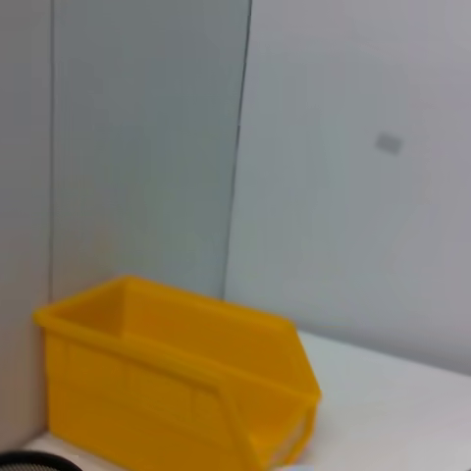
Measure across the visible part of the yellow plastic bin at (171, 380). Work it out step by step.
True size ~ 23.1 cm
Edges: (47, 373), (312, 373)
Apparent size = 312 - 47 = 265 px
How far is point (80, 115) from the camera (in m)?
0.53
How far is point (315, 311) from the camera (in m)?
0.84
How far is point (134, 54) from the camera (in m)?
0.58
